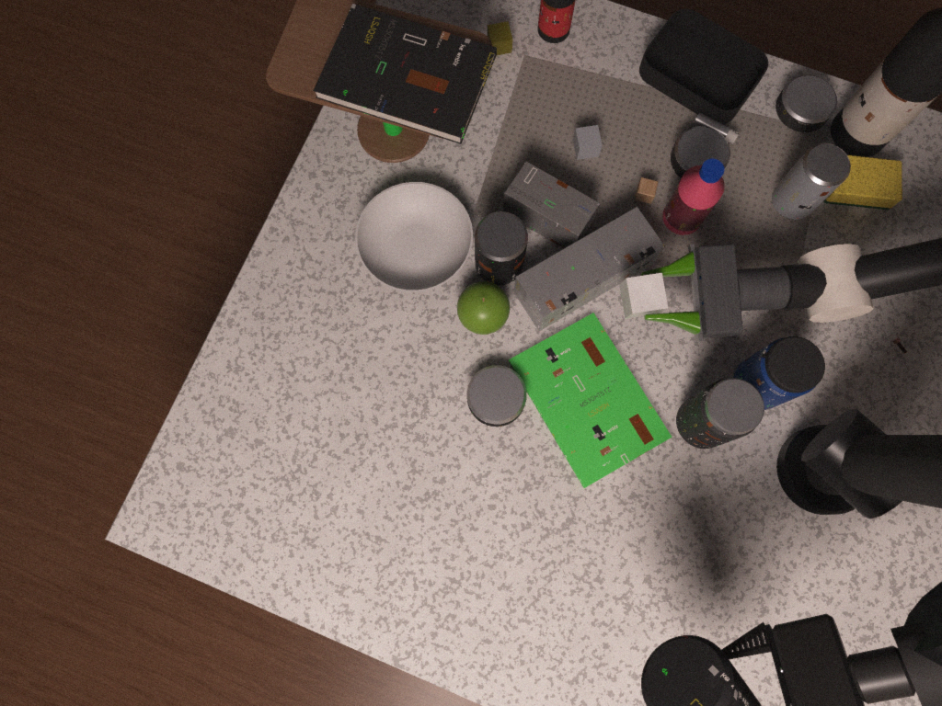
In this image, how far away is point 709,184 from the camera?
1.013 meters

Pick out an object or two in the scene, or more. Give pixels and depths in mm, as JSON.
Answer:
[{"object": "cube", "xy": [643, 295], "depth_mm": 980}, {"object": "jar", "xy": [720, 414], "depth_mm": 929}]

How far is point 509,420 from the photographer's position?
104.8 cm

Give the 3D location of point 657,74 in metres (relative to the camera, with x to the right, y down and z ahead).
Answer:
(0.292, -0.437, 1.171)

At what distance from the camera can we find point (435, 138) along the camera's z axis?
1187mm

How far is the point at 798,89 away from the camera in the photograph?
116.1cm

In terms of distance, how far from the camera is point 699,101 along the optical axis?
3.813 feet

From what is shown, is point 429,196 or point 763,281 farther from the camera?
point 429,196

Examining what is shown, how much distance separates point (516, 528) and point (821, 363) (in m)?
0.457

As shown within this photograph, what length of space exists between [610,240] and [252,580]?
2.268 feet

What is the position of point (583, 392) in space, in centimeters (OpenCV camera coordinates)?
(16.3, 5.6, 108.0)

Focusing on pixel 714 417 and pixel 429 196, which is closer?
pixel 714 417

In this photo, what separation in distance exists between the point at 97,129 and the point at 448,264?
1361 mm

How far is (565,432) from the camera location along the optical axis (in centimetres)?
106.6

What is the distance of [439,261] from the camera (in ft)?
3.720

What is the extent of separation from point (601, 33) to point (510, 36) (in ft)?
0.519

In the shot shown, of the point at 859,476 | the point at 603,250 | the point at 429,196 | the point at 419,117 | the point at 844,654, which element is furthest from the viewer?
the point at 429,196

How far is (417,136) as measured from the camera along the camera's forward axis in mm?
1180
